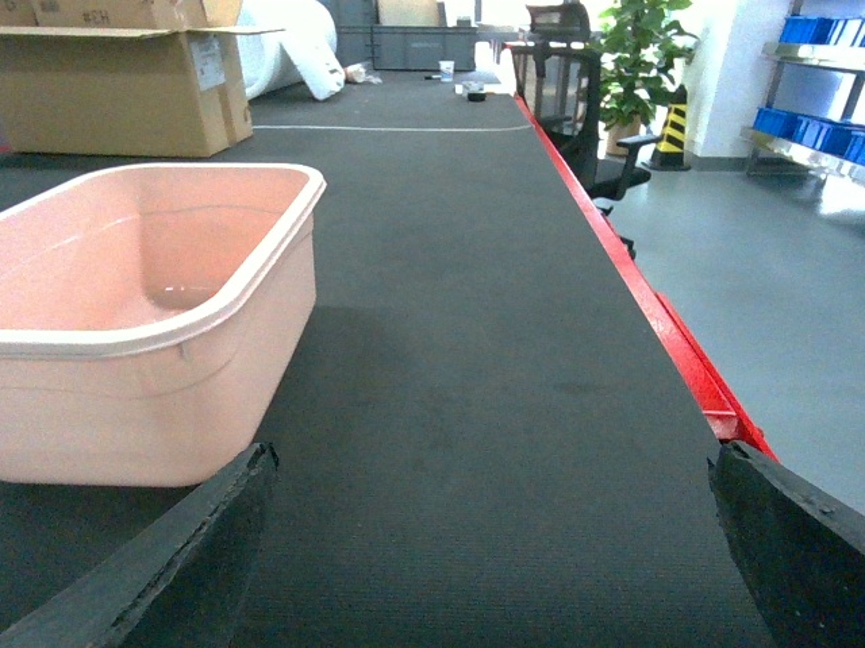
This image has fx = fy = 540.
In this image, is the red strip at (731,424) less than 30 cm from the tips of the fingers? No
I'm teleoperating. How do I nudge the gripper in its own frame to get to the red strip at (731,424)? Right 23.2 cm, down 22.2 cm, forward 28.5 cm
